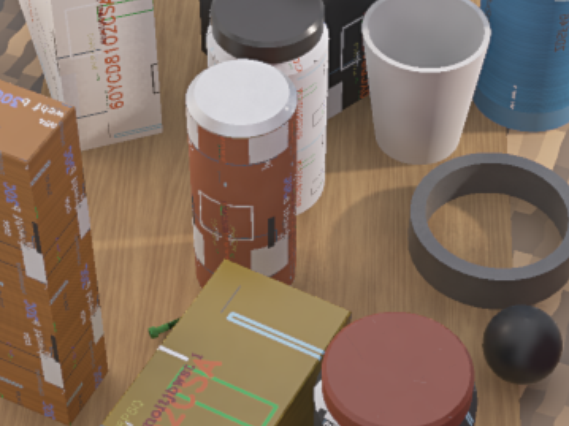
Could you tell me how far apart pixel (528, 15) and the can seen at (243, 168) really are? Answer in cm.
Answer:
20.5 cm
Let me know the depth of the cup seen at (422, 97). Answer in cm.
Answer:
89.2 cm
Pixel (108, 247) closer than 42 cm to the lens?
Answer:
no
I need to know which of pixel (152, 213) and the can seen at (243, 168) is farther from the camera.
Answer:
pixel (152, 213)
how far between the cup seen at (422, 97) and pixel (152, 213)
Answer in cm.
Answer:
16.1 cm
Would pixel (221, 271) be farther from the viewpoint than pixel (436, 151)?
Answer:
no
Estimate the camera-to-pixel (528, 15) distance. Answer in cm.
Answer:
89.7 cm
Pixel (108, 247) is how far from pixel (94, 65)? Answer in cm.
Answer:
9.9 cm
